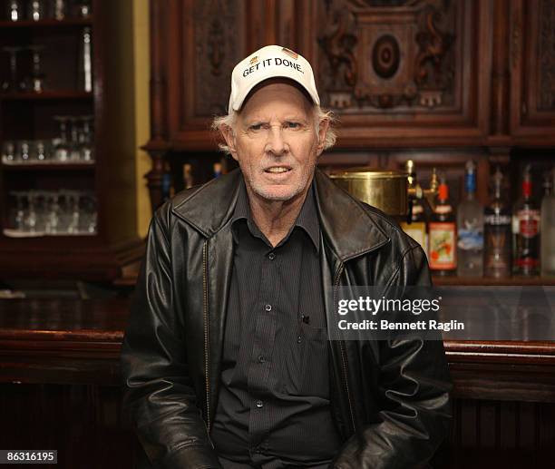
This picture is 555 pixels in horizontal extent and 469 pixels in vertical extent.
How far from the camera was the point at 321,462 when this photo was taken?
1.51 m

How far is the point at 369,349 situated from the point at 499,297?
2.49ft

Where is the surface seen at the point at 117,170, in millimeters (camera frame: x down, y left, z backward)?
(-275, 684, -3398)

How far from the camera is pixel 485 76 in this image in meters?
3.19

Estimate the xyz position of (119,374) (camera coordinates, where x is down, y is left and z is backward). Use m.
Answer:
(0.30, 0.34, -1.72)

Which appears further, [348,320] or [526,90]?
[526,90]

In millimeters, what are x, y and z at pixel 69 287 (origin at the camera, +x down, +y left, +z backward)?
(224, 887, -3389)

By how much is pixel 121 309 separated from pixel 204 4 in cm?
178

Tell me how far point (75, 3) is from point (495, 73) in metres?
1.77

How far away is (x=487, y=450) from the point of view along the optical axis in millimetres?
1683

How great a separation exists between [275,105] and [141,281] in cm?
43

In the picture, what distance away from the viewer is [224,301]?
4.99 feet

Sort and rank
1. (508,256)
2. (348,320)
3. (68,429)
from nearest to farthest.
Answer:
(348,320) → (68,429) → (508,256)

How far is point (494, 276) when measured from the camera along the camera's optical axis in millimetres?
3053

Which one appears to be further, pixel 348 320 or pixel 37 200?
pixel 37 200

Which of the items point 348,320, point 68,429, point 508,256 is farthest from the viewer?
point 508,256

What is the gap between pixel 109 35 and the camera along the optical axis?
3252mm

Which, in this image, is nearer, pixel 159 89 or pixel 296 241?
pixel 296 241

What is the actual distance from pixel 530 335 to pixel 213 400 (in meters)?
0.66

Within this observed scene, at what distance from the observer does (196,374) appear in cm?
154

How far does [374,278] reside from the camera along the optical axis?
1521 millimetres

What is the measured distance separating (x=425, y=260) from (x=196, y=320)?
0.46 metres

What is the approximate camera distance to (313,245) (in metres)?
1.58
